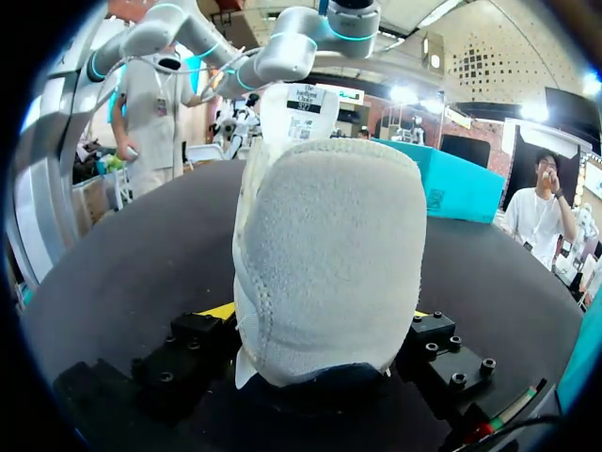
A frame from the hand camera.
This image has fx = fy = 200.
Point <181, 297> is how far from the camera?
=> roughly 5.4 in
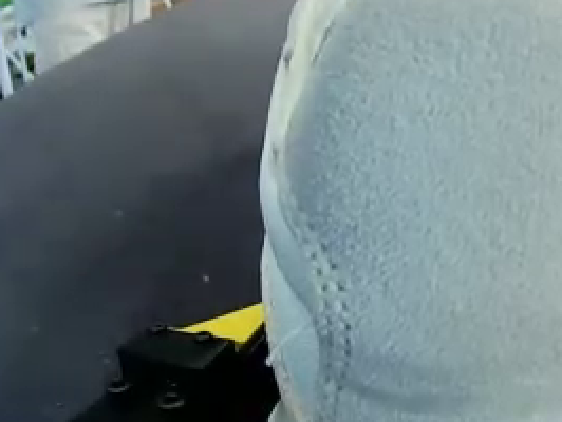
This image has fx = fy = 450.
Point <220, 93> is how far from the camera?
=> roughly 13.5 in
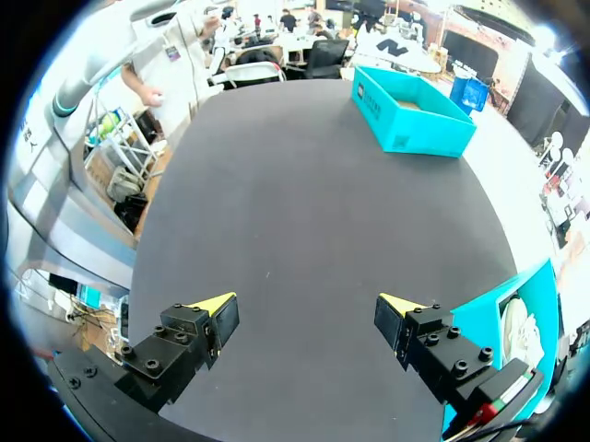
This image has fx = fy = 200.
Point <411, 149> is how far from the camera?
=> roughly 17.6 in
